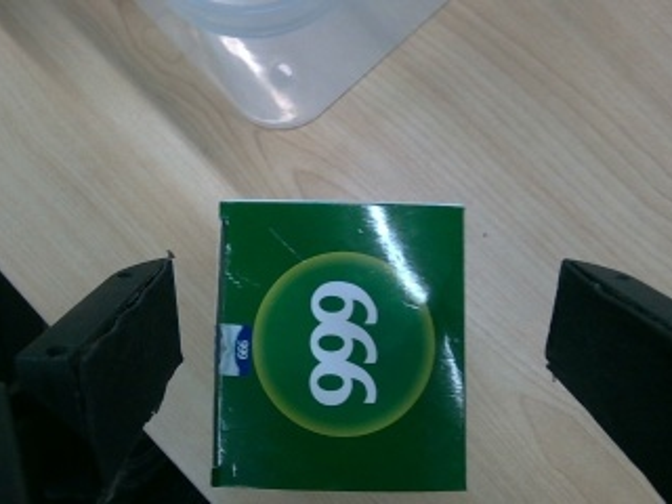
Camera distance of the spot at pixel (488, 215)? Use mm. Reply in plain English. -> 218 mm or so.
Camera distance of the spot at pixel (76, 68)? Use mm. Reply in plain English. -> 220 mm or so.
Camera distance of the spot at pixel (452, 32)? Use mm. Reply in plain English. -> 227 mm or so.
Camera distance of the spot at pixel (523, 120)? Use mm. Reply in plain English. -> 223 mm or so.
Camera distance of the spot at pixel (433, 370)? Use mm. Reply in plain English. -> 137 mm or so.
